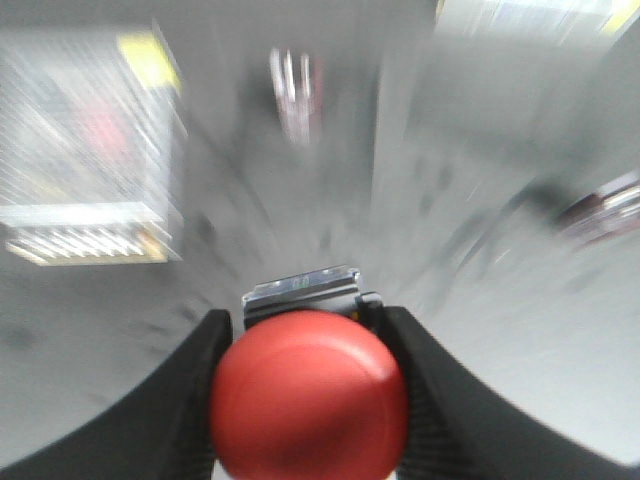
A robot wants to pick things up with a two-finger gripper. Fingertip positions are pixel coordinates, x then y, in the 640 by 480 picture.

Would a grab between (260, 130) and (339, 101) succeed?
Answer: Yes

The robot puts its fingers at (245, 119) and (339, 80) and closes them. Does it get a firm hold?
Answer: Yes

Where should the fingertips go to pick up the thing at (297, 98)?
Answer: [[261, 114], [329, 95]]

